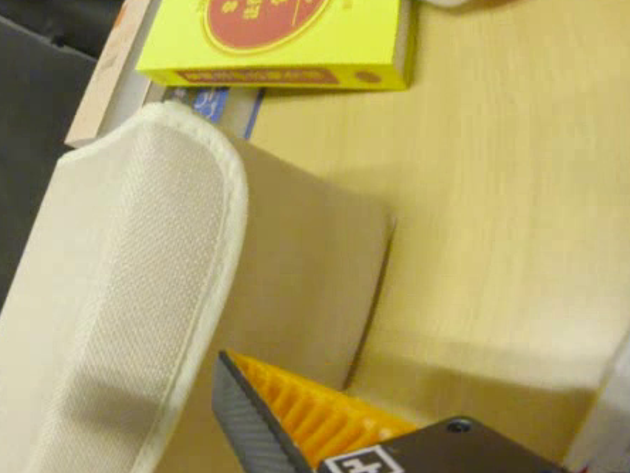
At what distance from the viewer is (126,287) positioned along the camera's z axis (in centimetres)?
14.9

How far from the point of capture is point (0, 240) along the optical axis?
2.656 ft

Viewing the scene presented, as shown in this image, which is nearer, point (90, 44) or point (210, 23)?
point (210, 23)

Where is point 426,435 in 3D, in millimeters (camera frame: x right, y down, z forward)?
(32, 53, 96)

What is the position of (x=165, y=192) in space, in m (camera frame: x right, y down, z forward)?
(-0.053, -0.018, 0.156)

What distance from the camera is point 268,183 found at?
0.189 m

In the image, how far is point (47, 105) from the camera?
78.9 centimetres

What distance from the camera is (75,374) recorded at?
0.458 ft

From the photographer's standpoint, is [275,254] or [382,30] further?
[382,30]

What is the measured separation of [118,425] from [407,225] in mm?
209

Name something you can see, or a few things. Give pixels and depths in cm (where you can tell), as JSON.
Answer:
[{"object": "yellow book", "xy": [283, 7], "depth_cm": 31.5}, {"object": "wooden table", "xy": [538, 121]}, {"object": "beige fabric storage box", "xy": [311, 263], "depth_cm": 21.8}]

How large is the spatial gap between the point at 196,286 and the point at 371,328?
14.9 cm

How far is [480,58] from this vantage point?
0.274 metres

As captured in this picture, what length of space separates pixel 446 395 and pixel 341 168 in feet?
0.652

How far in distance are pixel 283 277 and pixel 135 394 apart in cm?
8.4

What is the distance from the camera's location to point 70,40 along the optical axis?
757mm

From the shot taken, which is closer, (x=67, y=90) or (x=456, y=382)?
(x=456, y=382)

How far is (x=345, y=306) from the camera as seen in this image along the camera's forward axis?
0.816 ft
